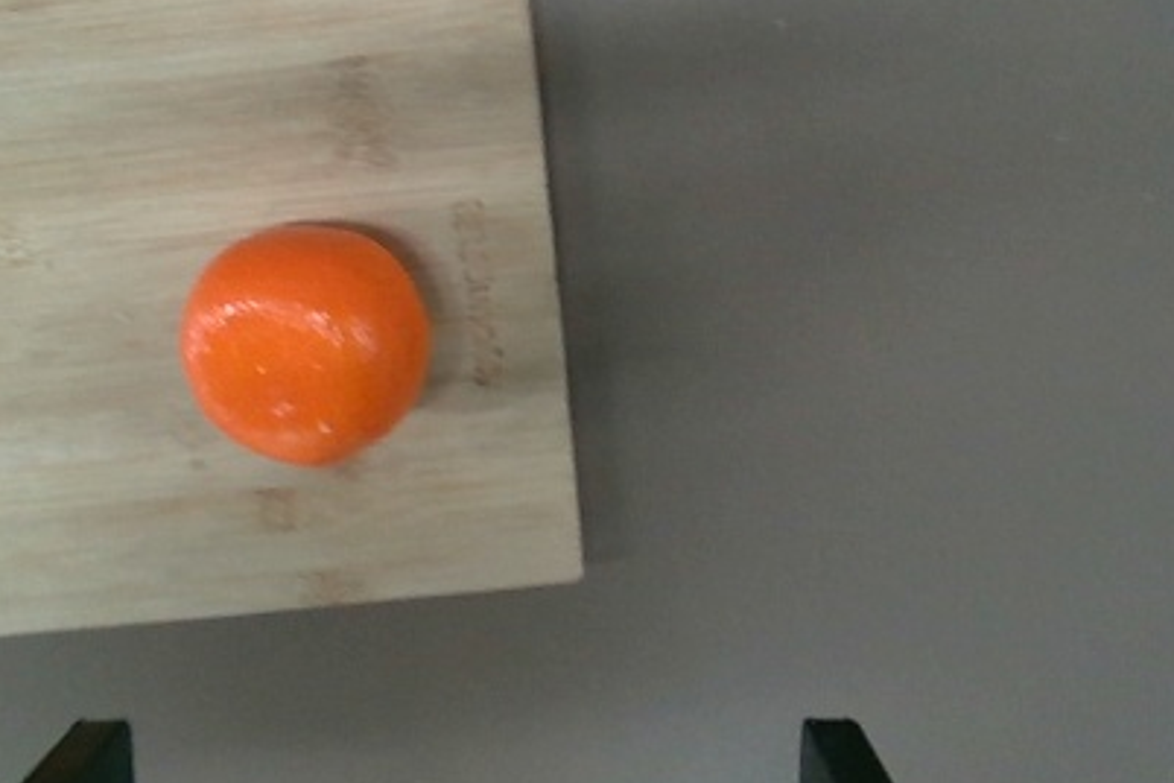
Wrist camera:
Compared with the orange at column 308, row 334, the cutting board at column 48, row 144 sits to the left in the photo.
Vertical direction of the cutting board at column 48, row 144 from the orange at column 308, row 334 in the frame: up
